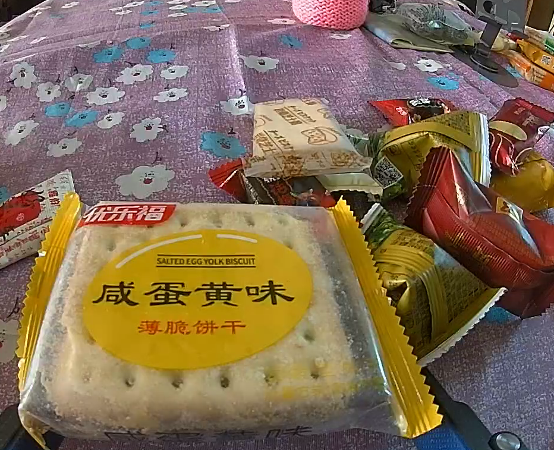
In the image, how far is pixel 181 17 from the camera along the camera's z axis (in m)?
0.335

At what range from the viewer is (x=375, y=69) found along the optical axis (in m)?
0.254

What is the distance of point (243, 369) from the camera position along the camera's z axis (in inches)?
2.80

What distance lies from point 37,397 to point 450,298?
11.3 centimetres

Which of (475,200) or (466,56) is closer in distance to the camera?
(475,200)

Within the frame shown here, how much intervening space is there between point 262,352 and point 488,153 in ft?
0.429

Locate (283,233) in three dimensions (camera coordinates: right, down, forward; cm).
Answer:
(0.2, 0.2, 10.3)

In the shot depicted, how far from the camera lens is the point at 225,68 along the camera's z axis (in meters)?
0.231

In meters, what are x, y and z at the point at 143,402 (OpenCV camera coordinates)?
(-0.026, 0.035, 0.063)

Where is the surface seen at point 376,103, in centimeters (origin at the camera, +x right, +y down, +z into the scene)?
(6.4, -7.8, 22.0)

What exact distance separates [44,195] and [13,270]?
3.6cm

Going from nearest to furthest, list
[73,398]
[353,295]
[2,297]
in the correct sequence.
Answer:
[73,398]
[353,295]
[2,297]

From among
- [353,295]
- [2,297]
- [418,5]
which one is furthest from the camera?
[418,5]

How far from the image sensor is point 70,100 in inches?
8.30

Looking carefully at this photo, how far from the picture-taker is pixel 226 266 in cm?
9.1

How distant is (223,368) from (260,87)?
189 millimetres

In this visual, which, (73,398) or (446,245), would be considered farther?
(446,245)

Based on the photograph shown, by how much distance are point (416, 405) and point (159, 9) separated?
440mm

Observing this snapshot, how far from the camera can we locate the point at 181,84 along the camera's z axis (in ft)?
0.724

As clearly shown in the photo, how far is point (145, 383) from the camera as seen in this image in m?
0.066

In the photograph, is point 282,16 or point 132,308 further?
point 282,16

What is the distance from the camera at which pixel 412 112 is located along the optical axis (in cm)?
20.8

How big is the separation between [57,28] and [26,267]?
35.8 centimetres
